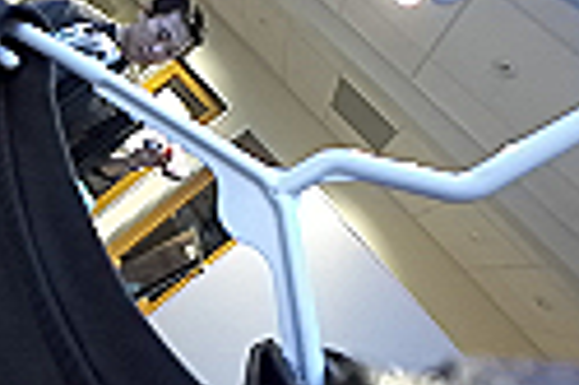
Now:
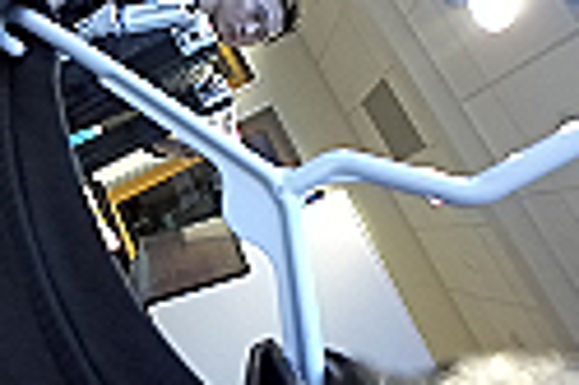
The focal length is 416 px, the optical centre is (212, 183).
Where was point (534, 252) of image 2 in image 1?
[528, 208]
